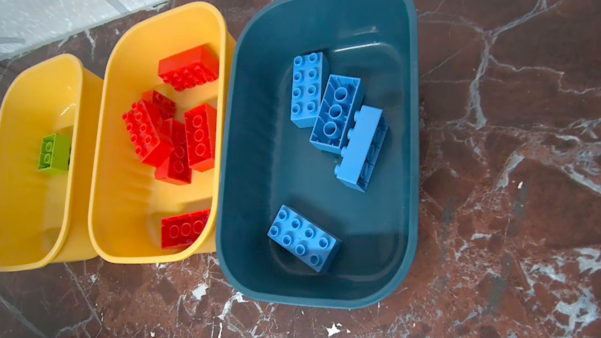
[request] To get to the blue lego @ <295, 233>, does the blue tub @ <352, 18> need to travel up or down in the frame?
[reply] Down.
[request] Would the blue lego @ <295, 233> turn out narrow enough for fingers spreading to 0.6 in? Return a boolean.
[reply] False
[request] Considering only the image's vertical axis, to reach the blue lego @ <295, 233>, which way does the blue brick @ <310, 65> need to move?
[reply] Down.
